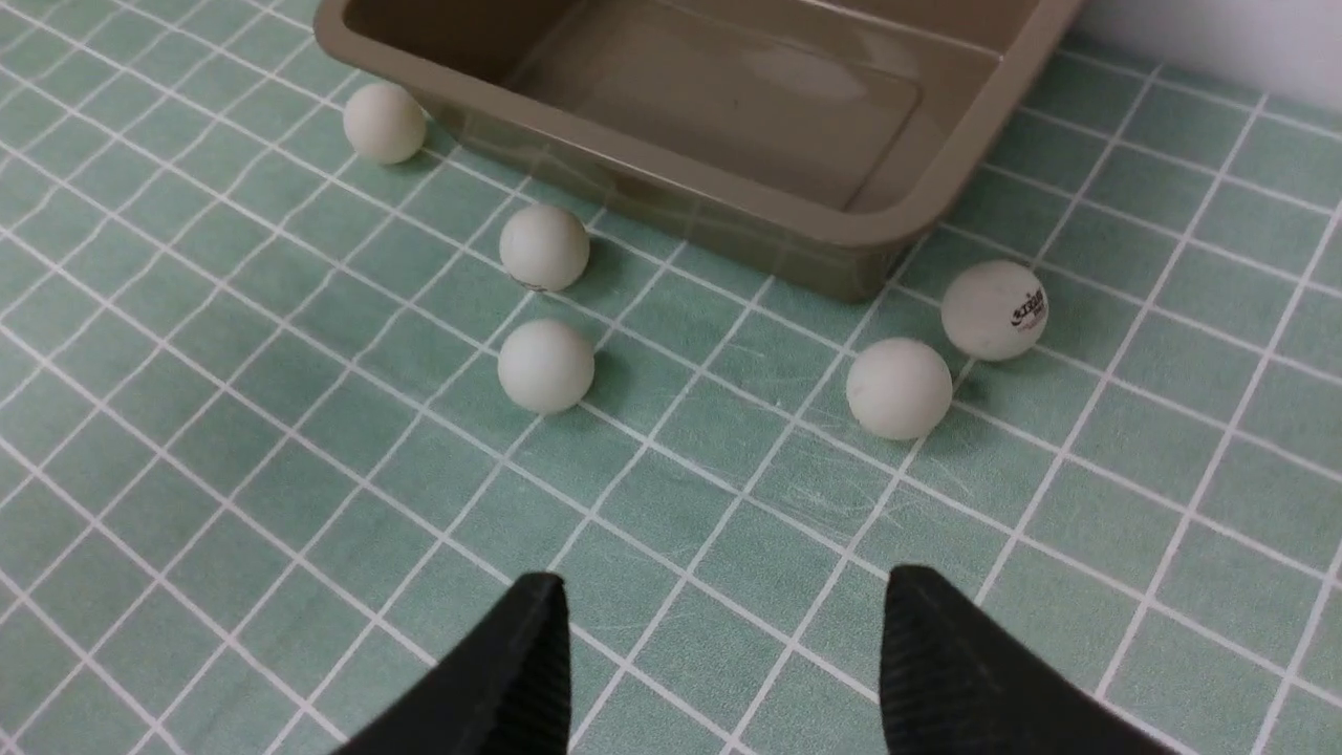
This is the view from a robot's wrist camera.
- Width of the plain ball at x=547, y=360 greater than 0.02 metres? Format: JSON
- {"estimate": true}
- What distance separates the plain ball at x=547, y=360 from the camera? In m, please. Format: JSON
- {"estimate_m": 0.342}
